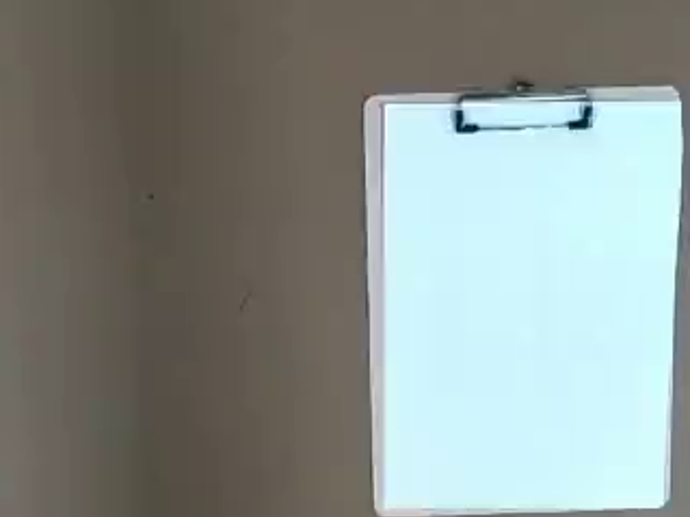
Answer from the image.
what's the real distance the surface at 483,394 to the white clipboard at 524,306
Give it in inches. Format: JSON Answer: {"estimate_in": 2.8}
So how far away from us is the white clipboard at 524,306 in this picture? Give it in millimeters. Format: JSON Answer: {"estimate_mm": 617}
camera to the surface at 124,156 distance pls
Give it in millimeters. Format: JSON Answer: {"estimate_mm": 598}
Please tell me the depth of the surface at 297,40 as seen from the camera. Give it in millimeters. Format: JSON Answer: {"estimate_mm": 599}
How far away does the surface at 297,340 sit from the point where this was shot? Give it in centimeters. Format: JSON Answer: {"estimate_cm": 61.0}
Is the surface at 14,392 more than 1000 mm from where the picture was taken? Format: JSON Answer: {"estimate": false}
